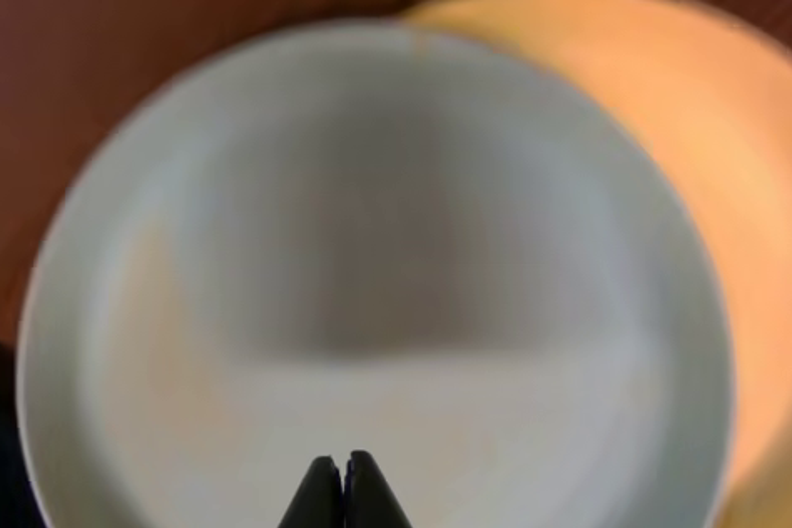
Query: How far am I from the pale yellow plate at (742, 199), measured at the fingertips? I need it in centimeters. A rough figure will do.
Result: 14
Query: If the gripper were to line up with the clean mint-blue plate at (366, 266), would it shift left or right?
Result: right
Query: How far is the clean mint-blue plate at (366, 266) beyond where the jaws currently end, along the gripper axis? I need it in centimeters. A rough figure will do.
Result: 9
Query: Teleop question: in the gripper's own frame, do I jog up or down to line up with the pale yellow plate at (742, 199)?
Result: up
